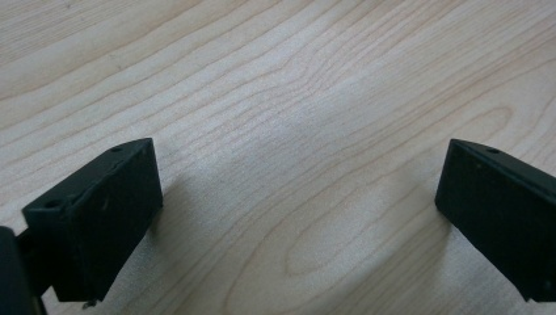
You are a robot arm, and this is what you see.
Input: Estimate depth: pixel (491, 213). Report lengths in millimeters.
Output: Around 67 mm.
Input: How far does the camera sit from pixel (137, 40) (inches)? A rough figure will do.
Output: It's 5 in away.
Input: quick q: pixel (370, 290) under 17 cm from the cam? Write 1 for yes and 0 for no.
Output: 1
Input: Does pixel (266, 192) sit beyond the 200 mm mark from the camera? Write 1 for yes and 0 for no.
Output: 0
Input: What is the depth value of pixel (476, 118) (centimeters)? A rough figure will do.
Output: It's 11 cm away.
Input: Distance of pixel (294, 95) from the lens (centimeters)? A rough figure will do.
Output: The depth is 11 cm.
